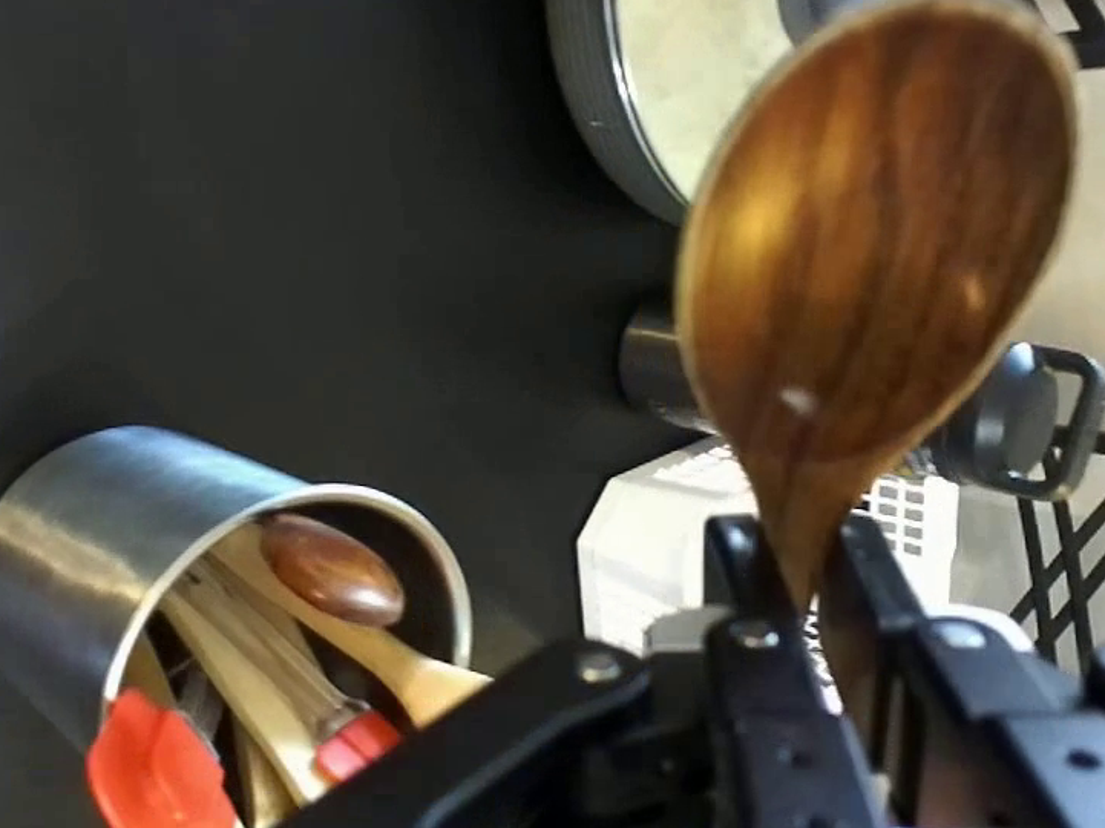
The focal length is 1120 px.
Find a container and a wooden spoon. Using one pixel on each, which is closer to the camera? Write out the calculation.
Container: at (120, 508), depth: about 40.7 cm
Wooden spoon: at (869, 232), depth: about 13.6 cm
Comparison: 13.6 < 40.7
Answer: wooden spoon
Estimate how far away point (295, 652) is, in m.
0.442
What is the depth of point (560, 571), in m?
0.708
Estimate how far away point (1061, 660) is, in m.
1.454
